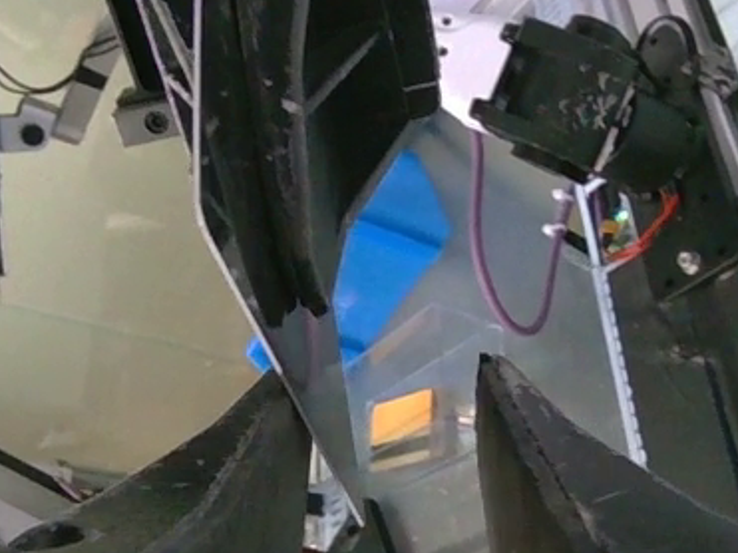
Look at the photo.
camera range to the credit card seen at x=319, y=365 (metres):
0.14
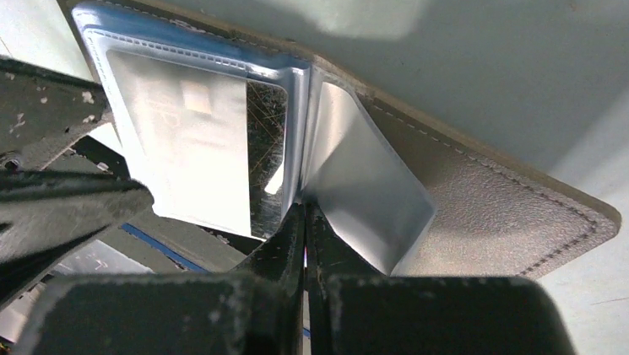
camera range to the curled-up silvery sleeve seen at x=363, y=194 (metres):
0.11
